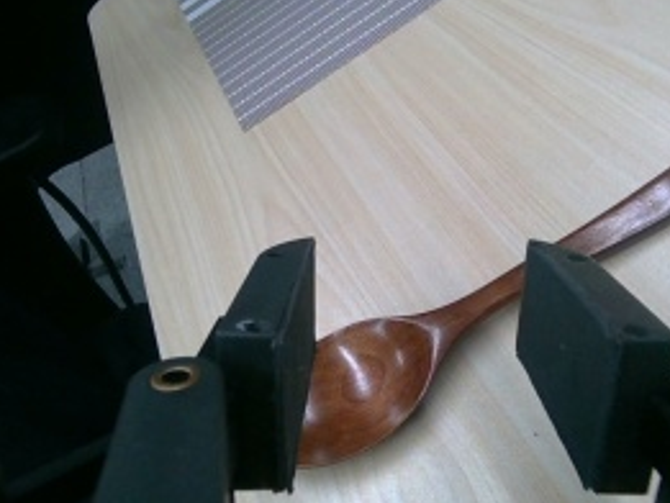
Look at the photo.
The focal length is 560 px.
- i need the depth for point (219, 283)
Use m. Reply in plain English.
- From the viewpoint of this photo, point (219, 283) is 0.25 m away.
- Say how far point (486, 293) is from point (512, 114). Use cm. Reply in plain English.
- Measured point to point, point (486, 293) and point (512, 114) are 9 cm apart.
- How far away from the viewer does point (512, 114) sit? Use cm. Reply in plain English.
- Point (512, 114) sits 22 cm from the camera.
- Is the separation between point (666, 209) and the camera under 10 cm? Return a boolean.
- False
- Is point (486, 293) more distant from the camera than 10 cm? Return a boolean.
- True
